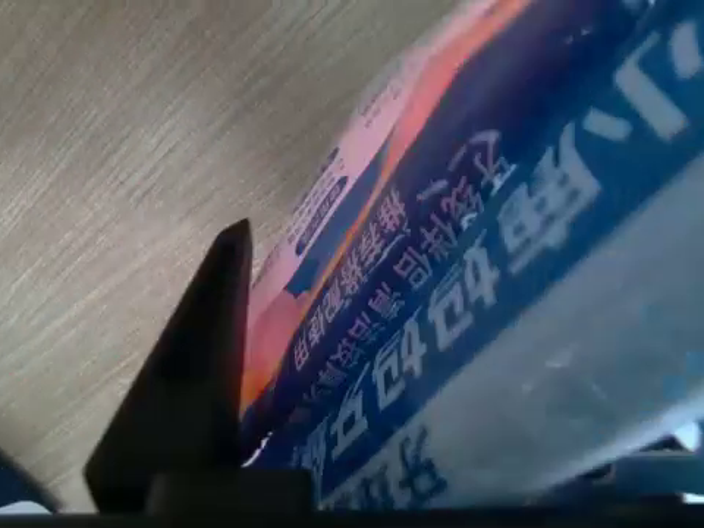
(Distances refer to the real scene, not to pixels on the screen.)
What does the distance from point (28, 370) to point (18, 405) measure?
2.8cm

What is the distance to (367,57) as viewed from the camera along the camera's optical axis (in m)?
0.171

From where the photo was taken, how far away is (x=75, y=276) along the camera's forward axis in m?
0.218

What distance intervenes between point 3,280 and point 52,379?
0.058 m

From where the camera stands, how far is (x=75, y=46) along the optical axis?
0.181 meters

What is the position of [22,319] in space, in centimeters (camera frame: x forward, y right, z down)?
(23.1, -16.9, 2.8)

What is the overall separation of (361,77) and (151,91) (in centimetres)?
8.3

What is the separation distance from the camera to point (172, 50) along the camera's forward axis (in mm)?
177

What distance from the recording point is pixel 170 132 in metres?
0.188

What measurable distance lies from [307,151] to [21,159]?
131 millimetres

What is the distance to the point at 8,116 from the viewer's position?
0.640 feet

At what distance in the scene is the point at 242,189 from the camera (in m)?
0.193

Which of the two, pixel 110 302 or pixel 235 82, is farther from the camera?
pixel 110 302

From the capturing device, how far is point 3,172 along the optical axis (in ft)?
0.670

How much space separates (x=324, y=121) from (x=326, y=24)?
0.033 metres

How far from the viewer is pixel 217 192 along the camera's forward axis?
0.195 meters

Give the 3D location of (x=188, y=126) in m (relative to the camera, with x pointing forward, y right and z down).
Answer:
(0.186, -0.066, -0.055)

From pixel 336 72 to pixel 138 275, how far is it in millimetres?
125

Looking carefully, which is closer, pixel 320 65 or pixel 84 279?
pixel 320 65

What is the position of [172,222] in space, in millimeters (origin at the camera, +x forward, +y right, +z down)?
(202, -78, -18)
